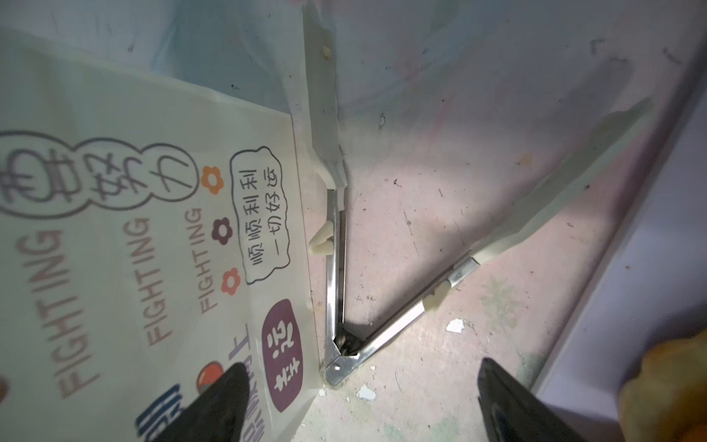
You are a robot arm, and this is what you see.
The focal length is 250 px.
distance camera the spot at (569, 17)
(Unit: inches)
4.8 in.

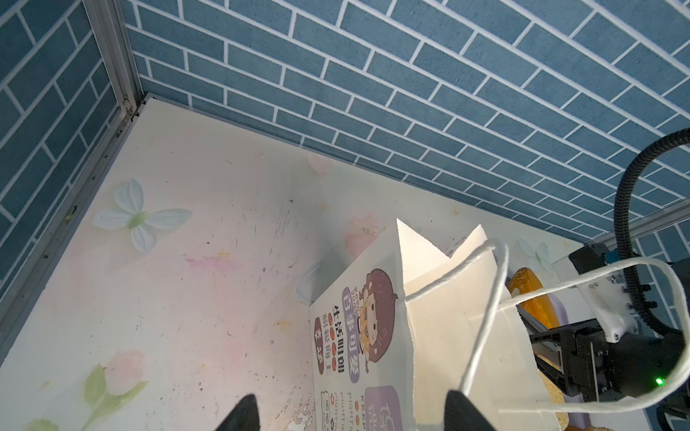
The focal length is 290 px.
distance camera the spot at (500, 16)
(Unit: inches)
17.0 in.

